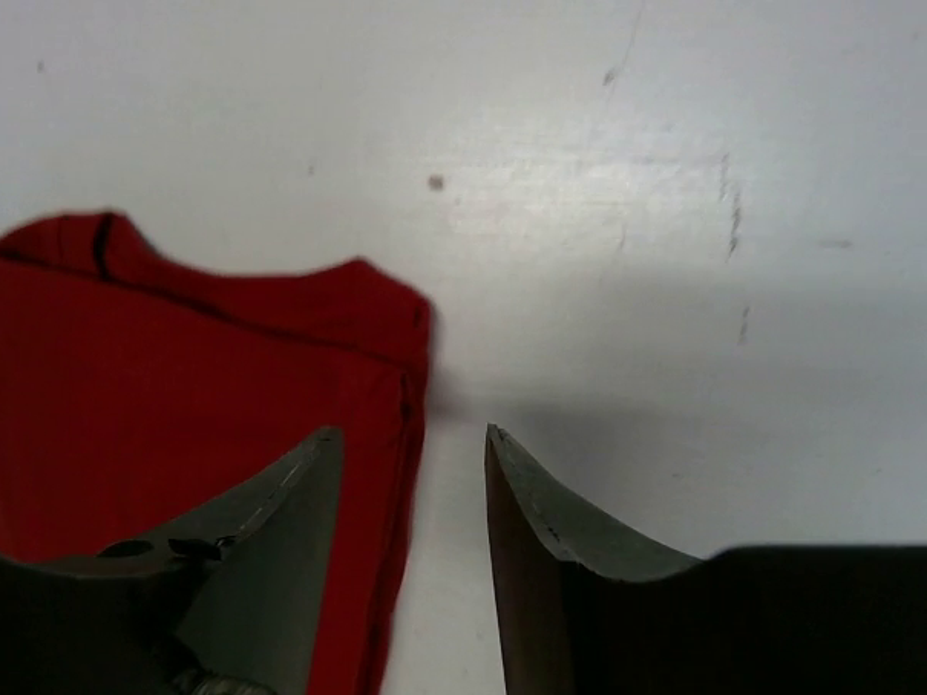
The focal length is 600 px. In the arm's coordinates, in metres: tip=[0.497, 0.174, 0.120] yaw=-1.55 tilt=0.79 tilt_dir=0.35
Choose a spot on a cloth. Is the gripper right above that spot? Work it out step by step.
Cloth: at (138, 381)
Going straight down, the gripper lands at: (500, 382)
Offset right in the image ~ -0.154 m
Offset up in the image ~ -0.004 m
Image right, in the arm's axes = (cos(yaw), sin(yaw)) = (cos(-1.55), sin(-1.55)) = (0.021, -1.000)
Image up, in the arm's axes = (-sin(yaw), cos(yaw)) = (1.000, 0.021)
Move = offset right * image right + offset up * image up = -0.154 * (0.021, -1.000) + (-0.004) * (1.000, 0.021) = (-0.007, 0.154) m
Goal = tip + move = (0.497, 0.174) + (-0.007, 0.154) = (0.490, 0.328) m
Distance to move = sqrt((-0.007)**2 + 0.154**2) = 0.154 m
Lined up (within 0.02 m)? 0.154 >= 0.02, so no
